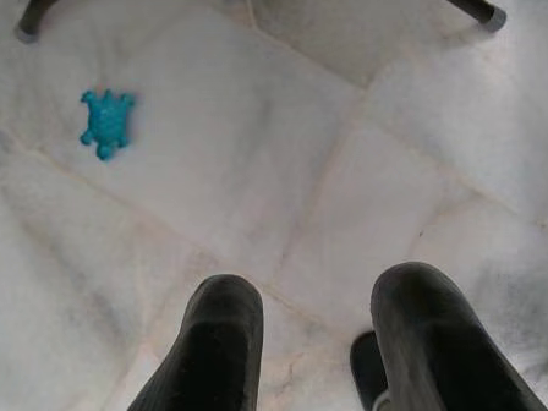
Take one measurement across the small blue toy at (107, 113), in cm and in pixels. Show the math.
Actual size ≈ 9.1 cm
Edges: (107, 89), (107, 159)
Size in the image = 159 - 89 = 70 px
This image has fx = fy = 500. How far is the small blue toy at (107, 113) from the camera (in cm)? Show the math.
Depth = focal length * actual size / size in the image = 500 * 9.1 / 70 = 65.0 cm
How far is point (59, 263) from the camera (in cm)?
66.9
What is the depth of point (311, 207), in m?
0.640
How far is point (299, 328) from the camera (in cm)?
64.3
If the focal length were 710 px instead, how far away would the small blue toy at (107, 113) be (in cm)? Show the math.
Depth = focal length * actual size / size in the image = 710 * 9.1 / 70 = 92.3 cm
